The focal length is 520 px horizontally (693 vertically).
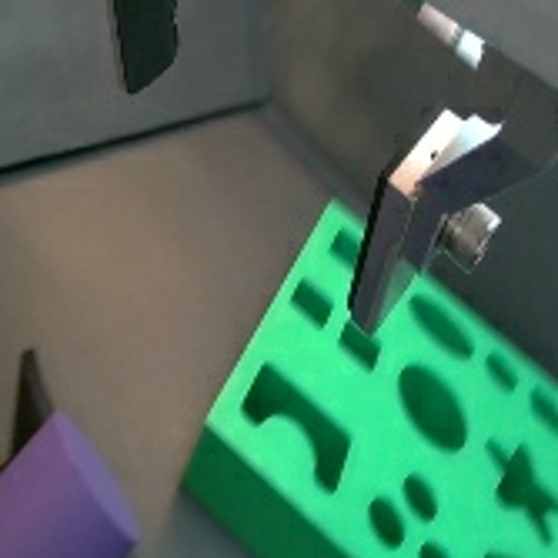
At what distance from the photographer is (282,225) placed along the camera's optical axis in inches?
19.50

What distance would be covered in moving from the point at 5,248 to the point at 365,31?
1.309ft

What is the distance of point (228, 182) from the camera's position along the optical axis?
0.498 meters

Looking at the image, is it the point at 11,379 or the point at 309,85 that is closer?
the point at 11,379

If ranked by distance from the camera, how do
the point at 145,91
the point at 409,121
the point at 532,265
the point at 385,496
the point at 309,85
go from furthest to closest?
the point at 309,85, the point at 409,121, the point at 532,265, the point at 145,91, the point at 385,496

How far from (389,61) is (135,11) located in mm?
449

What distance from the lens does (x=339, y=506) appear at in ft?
0.935

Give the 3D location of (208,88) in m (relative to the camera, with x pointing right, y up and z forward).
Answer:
(-0.075, 0.151, 0.545)

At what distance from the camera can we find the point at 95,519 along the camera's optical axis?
0.173 m

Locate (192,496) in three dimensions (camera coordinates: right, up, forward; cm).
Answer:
(-5.1, -9.6, 30.5)

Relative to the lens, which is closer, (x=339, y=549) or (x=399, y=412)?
(x=339, y=549)

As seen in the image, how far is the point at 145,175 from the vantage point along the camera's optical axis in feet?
1.473

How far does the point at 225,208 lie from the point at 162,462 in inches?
8.29

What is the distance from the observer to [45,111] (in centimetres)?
39.8

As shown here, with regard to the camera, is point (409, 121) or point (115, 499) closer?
point (115, 499)

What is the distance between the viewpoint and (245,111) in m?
0.589

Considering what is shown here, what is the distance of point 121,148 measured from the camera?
0.456 m

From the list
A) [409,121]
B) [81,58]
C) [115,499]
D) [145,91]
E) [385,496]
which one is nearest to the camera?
[115,499]

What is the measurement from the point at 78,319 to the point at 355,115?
0.357 metres

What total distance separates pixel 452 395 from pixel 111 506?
0.269 m

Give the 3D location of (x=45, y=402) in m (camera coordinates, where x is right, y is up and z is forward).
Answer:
(-0.105, -0.042, 0.225)

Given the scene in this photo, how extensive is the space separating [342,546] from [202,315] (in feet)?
0.551

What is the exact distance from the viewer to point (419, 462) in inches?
12.98
